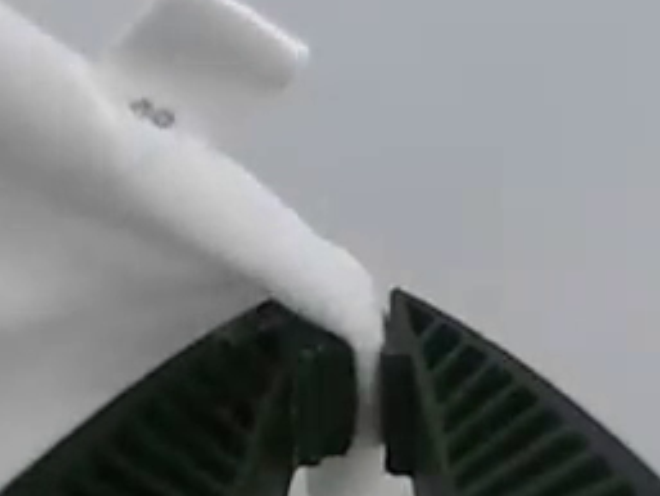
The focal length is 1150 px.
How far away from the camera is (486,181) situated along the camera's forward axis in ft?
1.04

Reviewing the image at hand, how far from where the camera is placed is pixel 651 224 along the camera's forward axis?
1.049 feet

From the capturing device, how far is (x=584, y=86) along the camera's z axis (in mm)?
312

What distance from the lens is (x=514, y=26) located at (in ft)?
1.01

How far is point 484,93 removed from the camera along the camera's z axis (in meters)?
0.31

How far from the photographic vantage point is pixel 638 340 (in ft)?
1.07

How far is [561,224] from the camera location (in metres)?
0.32
